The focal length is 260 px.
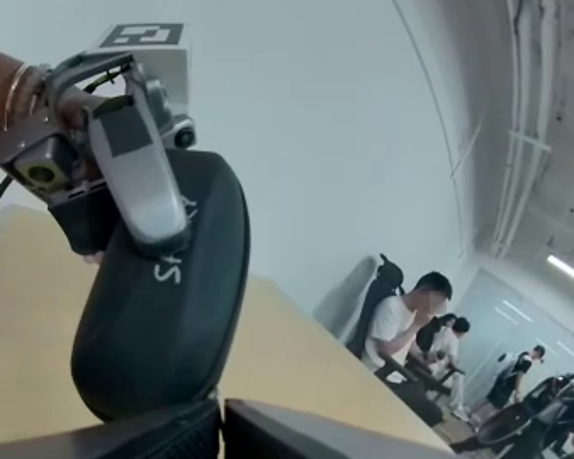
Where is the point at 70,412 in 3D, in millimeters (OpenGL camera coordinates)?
(-204, -176, -151)

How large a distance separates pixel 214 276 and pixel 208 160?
71mm

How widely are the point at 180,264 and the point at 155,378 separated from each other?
4.6cm

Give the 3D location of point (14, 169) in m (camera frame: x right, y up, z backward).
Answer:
(-0.163, 0.046, -0.103)

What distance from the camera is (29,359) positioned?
0.17m

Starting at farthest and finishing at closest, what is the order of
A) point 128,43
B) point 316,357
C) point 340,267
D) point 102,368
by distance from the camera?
point 340,267
point 316,357
point 128,43
point 102,368

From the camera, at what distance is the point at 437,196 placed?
2.07 m

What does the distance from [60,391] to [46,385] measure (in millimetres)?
17

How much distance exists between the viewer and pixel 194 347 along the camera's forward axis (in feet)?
0.28

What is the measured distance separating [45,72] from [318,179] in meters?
1.04

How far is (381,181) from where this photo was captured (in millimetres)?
1425

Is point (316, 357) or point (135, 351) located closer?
point (135, 351)

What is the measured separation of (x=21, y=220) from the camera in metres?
0.40

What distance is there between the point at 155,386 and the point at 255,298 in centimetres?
72.9

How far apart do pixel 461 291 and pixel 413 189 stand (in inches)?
147.69

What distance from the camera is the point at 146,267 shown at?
0.297 ft

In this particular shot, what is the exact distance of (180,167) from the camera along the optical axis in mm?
133

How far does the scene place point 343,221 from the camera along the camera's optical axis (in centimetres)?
134.7

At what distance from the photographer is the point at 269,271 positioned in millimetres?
1135

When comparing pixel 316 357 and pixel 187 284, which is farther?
pixel 316 357

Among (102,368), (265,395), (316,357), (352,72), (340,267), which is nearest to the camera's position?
(102,368)

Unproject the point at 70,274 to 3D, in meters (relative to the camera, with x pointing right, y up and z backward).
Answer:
(-0.379, -0.069, -0.345)

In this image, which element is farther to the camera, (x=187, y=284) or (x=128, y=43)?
(x=128, y=43)
